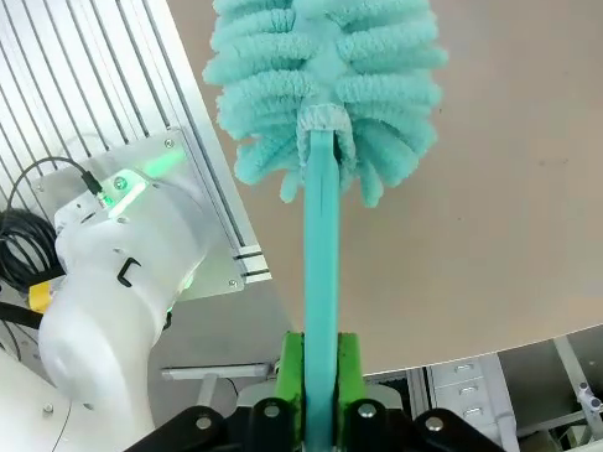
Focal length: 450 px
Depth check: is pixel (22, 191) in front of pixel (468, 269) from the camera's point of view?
nope
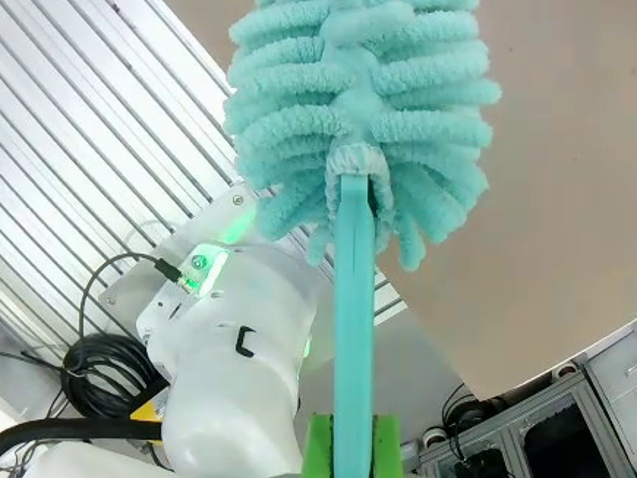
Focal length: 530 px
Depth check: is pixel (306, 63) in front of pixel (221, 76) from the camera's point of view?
yep
